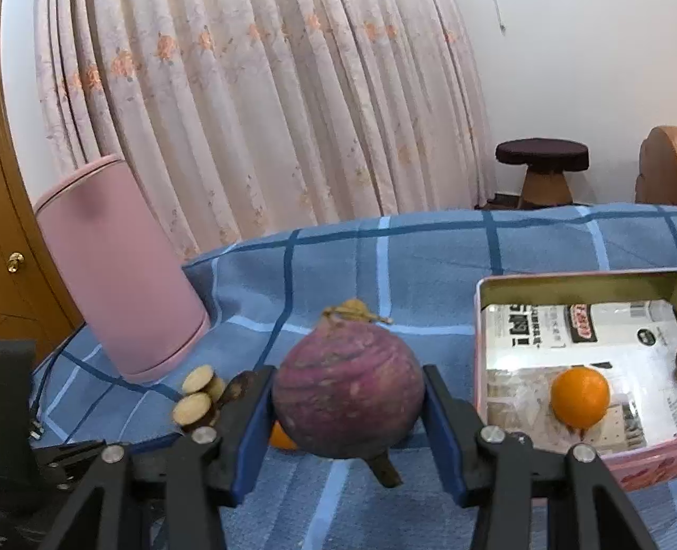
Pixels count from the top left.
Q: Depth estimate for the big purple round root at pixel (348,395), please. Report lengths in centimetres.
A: approximately 8.4 cm
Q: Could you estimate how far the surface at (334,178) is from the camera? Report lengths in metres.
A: approximately 1.365 m
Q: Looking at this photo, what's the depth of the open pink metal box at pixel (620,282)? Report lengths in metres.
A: approximately 0.181 m
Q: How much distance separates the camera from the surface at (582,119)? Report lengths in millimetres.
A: approximately 1574 mm
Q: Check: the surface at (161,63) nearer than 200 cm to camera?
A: yep
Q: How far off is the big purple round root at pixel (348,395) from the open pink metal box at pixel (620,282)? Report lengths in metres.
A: approximately 0.239 m
